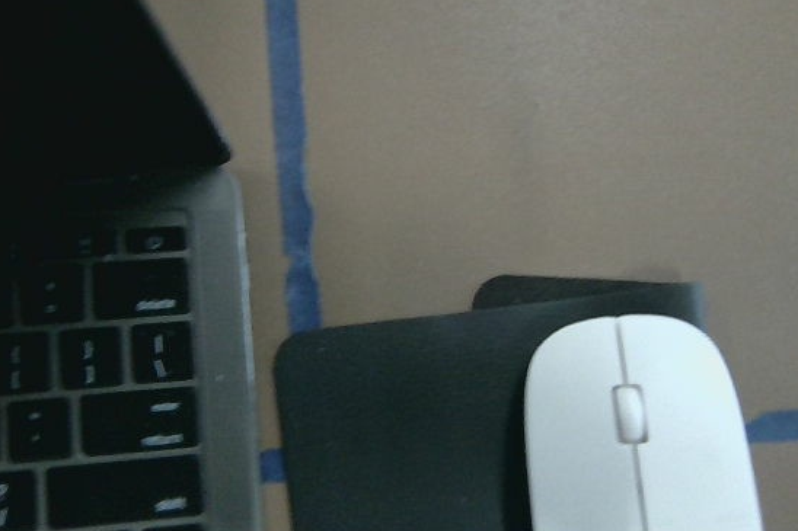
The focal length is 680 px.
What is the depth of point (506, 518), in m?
0.20
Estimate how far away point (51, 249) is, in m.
0.19
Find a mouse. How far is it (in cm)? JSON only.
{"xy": [642, 492], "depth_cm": 18.6}
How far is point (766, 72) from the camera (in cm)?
22.8
